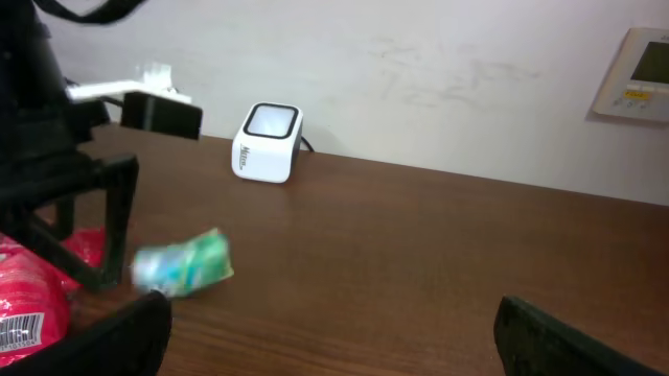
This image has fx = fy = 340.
**Question:** For the red crinkly plastic snack packet at (36, 287), what's the left/right correction for the gripper?
**Answer:** 217 millimeters to the left.

**Question:** How much further along its pointing direction must the tool tip go to reach the level of the red crinkly plastic snack packet at (36, 287)?
**Answer:** 120 millimeters.

